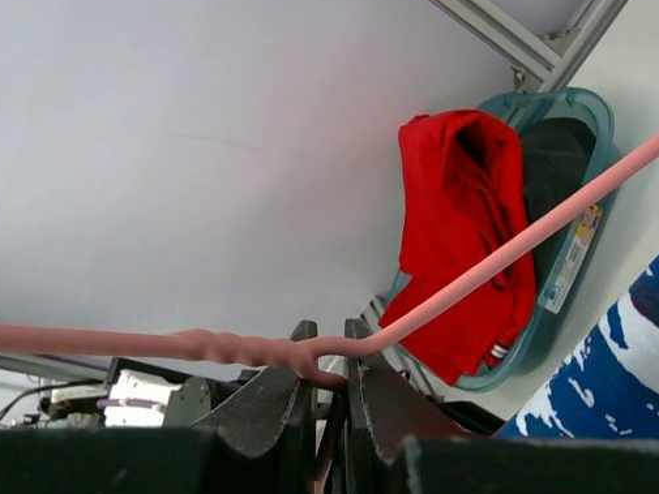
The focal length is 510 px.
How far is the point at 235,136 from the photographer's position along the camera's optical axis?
688 mm

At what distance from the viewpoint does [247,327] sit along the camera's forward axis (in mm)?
863

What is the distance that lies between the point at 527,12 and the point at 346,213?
37.7 cm

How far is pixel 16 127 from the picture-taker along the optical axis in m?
0.62

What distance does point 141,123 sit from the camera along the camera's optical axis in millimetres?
651

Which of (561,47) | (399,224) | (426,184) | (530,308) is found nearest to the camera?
(530,308)

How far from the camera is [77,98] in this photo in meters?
0.62

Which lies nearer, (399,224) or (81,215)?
(81,215)

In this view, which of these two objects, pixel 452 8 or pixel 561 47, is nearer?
pixel 452 8

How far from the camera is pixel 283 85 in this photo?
66.7 cm

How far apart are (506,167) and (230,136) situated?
0.37 m

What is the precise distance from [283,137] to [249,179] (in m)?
0.08

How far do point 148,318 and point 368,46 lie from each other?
1.706 feet

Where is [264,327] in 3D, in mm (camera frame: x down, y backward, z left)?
(138, -873, 111)

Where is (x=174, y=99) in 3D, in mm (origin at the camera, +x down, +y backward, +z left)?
(-184, -645, 194)

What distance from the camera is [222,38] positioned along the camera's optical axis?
0.62 m

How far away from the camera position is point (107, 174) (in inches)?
26.53

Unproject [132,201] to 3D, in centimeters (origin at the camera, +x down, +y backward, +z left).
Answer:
(-6.2, -70.1, 26.7)

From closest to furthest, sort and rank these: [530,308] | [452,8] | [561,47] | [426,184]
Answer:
[530,308], [426,184], [452,8], [561,47]

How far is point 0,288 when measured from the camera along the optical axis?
72.1 centimetres

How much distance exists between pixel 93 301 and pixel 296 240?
12.43 inches

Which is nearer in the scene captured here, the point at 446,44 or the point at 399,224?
the point at 446,44

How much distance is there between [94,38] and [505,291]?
1.756 ft
